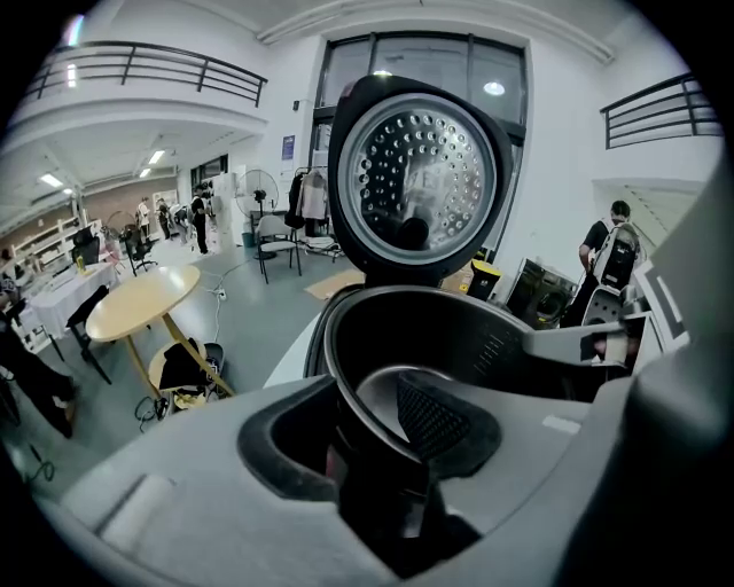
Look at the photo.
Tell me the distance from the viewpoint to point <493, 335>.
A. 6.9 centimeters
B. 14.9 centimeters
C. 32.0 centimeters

B

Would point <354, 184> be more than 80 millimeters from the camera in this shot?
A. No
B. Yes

B

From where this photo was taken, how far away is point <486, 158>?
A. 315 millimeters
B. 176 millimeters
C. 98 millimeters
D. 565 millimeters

B

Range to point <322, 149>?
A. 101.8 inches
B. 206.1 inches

A

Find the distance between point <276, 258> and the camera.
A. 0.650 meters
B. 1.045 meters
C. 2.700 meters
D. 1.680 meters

C

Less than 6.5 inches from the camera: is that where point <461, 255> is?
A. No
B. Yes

A

